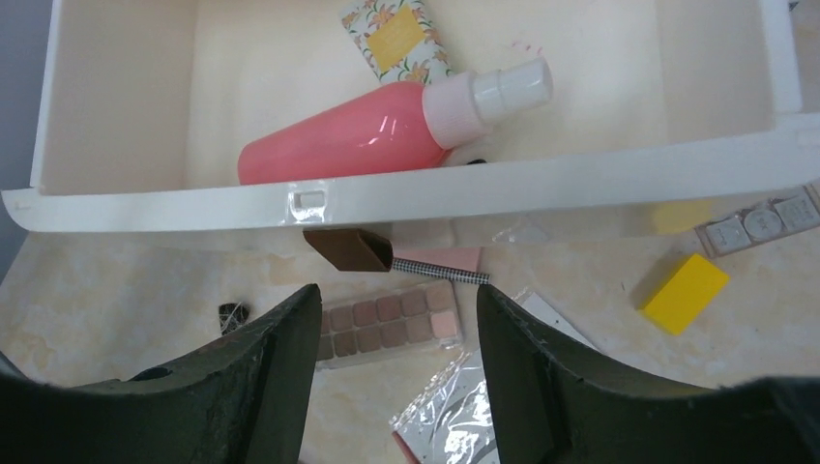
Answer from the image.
Which way along the image's horizontal axis does the white floral tube need to go to meet the yellow block seen at (682, 299)? Choose left or right.
(A) right
(B) left
(A)
The brown eyeshadow palette left or right of gripper?
(A) left
(B) right
(A)
does moving the white floral tube to the brown eyeshadow palette mean bringing it closer to the camera or farther from the camera?
(A) closer
(B) farther
(B)
Assess: does a 40 mm forward motion of the gripper leave the fingertips short of the yellow block seen at (682, 299)?
(A) No
(B) Yes
(B)
With the white floral tube as the fixed target, is the brown eyeshadow palette moved down or up in the image?
(A) up
(B) down
(A)
